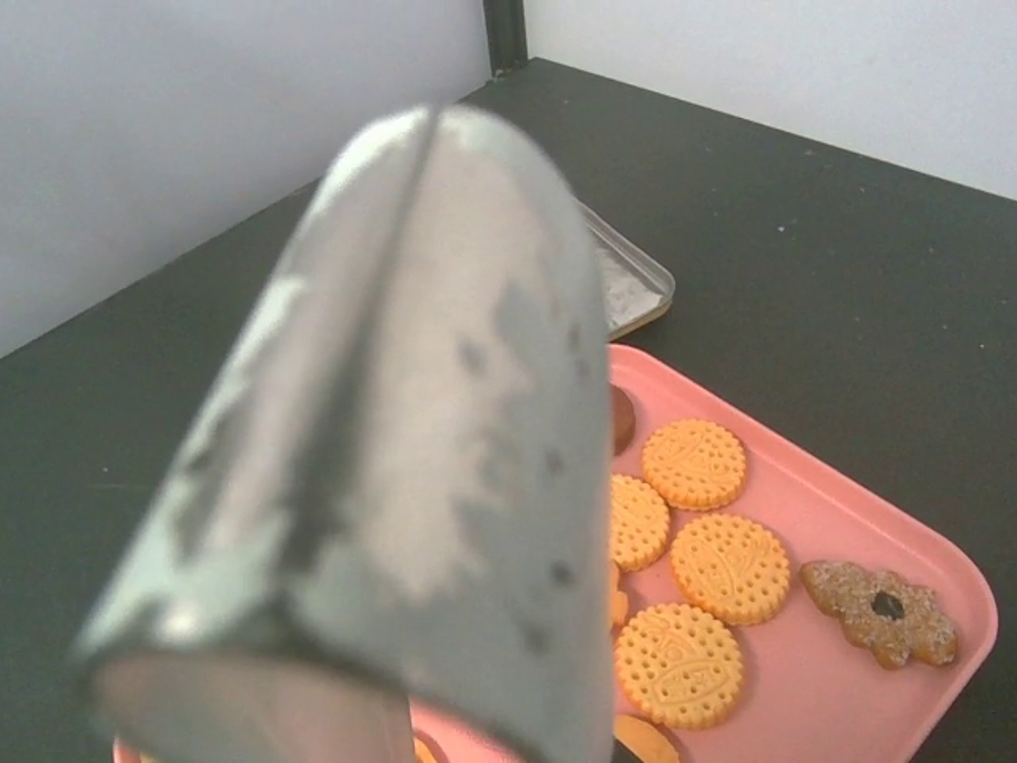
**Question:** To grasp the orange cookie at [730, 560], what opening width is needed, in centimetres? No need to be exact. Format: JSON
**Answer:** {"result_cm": 5}

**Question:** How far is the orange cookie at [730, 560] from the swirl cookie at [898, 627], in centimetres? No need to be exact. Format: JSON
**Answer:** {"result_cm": 6}

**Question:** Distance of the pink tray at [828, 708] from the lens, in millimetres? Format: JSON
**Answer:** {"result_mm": 250}

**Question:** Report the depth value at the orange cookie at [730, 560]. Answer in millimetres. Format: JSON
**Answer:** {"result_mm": 284}

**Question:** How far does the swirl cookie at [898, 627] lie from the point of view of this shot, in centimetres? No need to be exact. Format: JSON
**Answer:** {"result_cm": 26}

